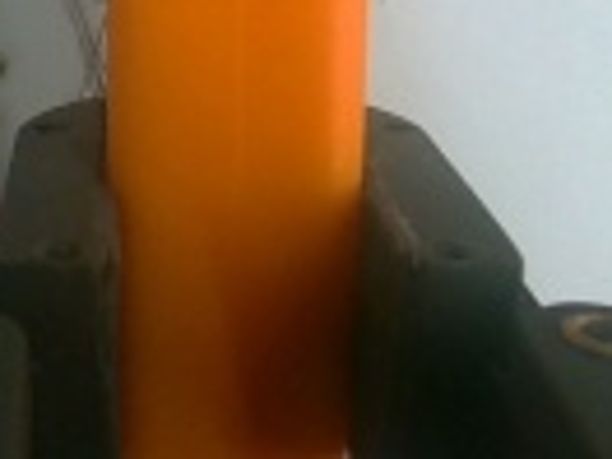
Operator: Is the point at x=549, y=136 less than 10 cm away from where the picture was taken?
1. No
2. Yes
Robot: 1
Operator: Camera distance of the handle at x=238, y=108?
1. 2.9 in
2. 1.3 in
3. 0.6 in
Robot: 1
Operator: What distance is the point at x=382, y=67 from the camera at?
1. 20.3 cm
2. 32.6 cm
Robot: 1
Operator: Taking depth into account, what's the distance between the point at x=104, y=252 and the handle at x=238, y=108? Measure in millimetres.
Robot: 15 mm.
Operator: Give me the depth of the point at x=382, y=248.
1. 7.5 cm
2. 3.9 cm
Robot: 1
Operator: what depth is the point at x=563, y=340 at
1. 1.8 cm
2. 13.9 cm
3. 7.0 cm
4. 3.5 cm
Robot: 3
